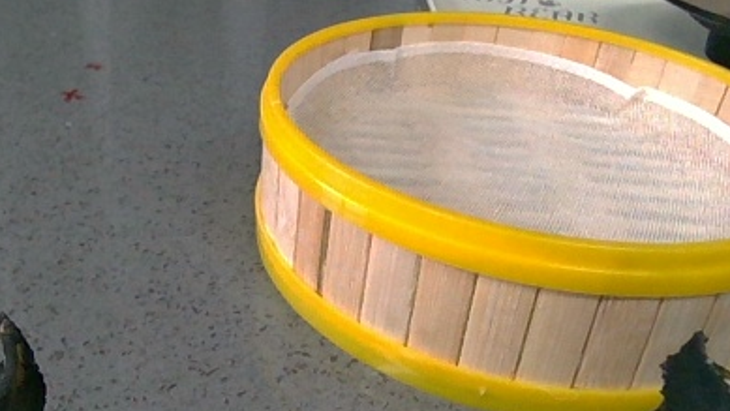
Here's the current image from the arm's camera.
Input: is the gripper right of the basket at <500, 316>
[a] Yes [b] No
Output: [b] No
Input: In the approach direction, what's the distance between the fingertips and the basket at <500, 316>?
[a] 31.9 cm [b] 5.7 cm [c] 10.1 cm [d] 18.0 cm
Output: [c] 10.1 cm
